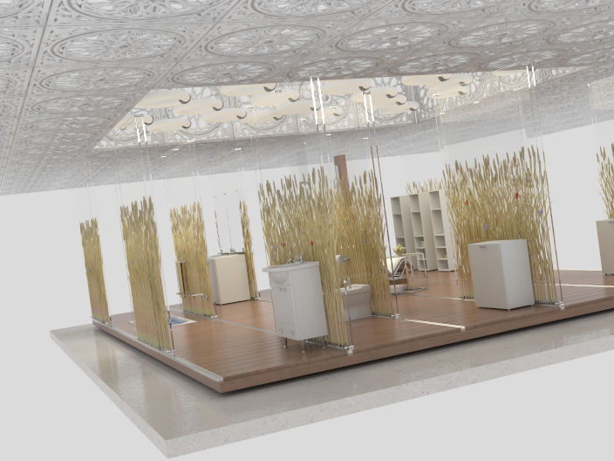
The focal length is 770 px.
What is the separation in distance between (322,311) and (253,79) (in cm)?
260

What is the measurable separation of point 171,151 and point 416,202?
16.5ft

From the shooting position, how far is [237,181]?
13.2m

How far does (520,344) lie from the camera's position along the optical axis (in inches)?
284

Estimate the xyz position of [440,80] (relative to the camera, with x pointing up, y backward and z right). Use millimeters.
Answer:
(2180, -11277, 1939)

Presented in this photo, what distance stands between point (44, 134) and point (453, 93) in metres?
5.24

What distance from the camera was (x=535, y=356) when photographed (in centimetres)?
673

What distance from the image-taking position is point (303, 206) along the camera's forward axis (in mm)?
7586

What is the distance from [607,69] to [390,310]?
4.99 metres

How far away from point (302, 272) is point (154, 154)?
7469mm

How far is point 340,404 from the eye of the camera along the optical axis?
599cm

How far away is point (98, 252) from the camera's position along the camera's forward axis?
482 inches

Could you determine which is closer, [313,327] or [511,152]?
[313,327]

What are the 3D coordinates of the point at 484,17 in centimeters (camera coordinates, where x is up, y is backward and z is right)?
(186, -673, 155)

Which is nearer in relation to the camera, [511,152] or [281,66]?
[281,66]

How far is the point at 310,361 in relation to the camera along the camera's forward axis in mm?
6959

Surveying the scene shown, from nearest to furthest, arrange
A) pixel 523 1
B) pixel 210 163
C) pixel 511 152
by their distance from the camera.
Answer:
pixel 523 1, pixel 511 152, pixel 210 163

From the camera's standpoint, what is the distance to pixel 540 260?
27.1 feet

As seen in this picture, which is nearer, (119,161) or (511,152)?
(511,152)

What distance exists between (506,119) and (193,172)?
468 centimetres

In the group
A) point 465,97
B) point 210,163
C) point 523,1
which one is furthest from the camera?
point 210,163

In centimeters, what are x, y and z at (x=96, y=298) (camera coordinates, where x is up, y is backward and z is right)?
(-113, -1291, -352)

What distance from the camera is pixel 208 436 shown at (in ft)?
18.3
